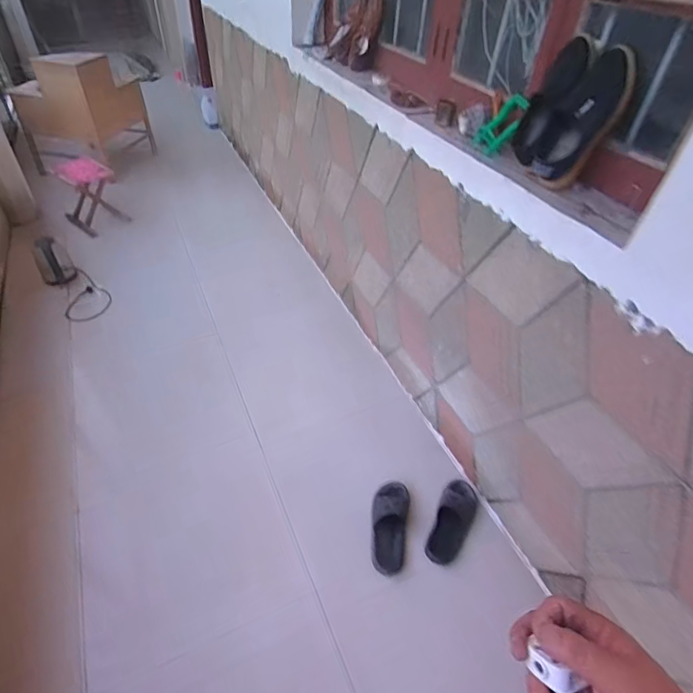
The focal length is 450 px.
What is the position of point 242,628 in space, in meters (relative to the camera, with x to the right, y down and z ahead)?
(-0.335, 0.908, 1.445)

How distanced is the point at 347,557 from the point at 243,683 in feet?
1.763

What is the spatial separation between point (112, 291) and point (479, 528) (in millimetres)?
1858

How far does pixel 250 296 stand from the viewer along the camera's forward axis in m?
2.176

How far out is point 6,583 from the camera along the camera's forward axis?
1.244 metres

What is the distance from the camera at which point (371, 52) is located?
1.560 m

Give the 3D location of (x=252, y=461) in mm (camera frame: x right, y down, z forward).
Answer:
(-383, 467, 1821)

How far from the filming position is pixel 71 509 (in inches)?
54.07

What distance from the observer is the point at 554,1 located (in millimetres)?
1011

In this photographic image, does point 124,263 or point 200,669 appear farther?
point 124,263

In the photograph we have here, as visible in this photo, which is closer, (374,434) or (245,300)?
(374,434)

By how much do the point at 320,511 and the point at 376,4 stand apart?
168.1 centimetres

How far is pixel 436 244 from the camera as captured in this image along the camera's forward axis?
1340 mm

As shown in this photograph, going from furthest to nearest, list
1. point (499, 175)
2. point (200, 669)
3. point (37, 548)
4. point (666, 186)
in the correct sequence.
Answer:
point (200, 669), point (37, 548), point (499, 175), point (666, 186)

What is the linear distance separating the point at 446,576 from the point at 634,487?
0.586m

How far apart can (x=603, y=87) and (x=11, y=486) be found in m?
1.957

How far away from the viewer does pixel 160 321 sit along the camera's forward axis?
2065 millimetres

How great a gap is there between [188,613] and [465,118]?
1900 millimetres

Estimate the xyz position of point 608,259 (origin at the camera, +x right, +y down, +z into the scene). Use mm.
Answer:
(494, -164, 847)

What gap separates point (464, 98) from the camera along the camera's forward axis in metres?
1.318

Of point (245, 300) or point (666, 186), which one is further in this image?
point (245, 300)

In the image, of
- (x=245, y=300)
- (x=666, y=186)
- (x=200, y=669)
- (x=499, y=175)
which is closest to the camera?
(x=666, y=186)

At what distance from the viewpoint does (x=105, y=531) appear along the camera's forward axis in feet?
5.905
